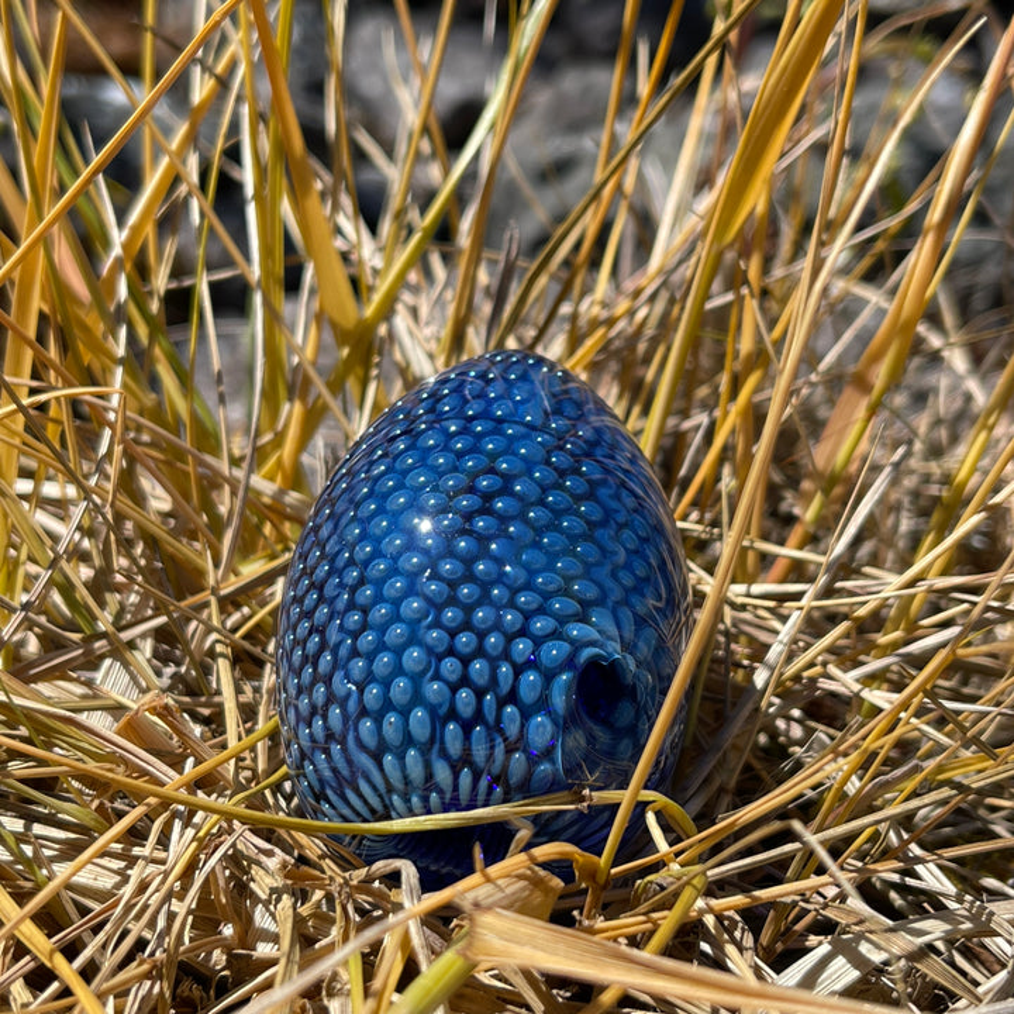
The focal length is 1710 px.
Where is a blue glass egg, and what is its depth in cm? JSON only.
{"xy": [480, 614], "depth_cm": 23.6}
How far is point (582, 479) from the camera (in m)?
0.25
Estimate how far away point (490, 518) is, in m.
0.24
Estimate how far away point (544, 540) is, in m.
0.24
